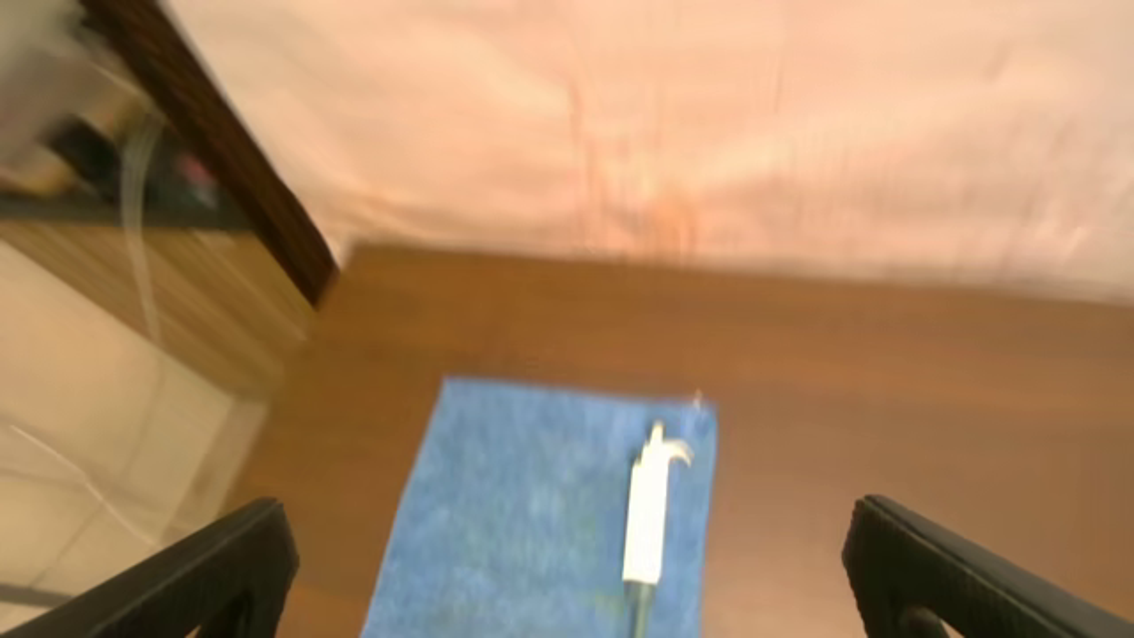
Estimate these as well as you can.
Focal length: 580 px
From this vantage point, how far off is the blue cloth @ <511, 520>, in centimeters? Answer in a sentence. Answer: It's 53.7 cm away.
